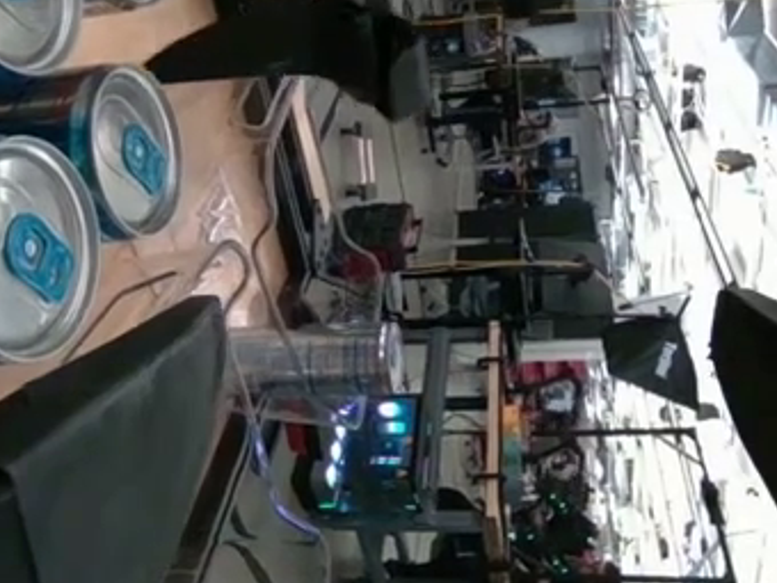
> Trimming the image from the bottom edge upward, which of the silver soda can seen at 14,286 or the blue-tabbed soda can seen at 101,113 stays visible longer?
The blue-tabbed soda can.
> If the robot shifts sideways to the camera's right, does it go toward or away from the blue-tabbed soda can seen at 101,113?
Away from.
> Do you agree or disagree: the gripper isn't to the left of the silver soda can seen at 14,286 in the wrist camera image.
Agree.
